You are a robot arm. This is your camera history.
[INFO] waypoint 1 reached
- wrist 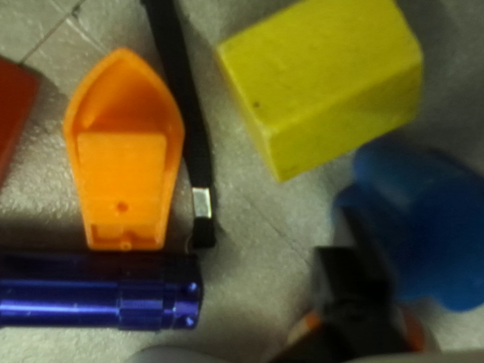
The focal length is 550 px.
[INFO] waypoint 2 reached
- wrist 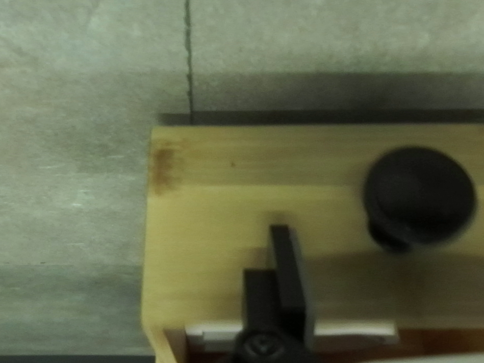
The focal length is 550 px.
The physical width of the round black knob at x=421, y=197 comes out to 32 millimeters.
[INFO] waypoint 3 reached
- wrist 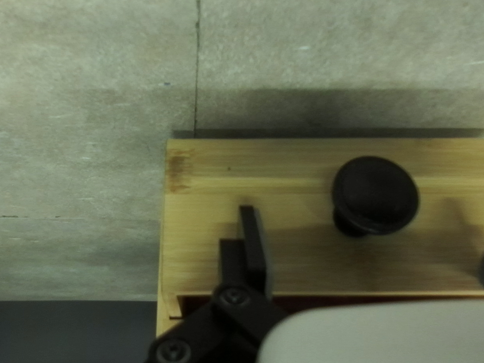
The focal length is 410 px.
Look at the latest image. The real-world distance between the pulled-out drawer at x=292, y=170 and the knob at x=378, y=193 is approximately 36 millimeters.
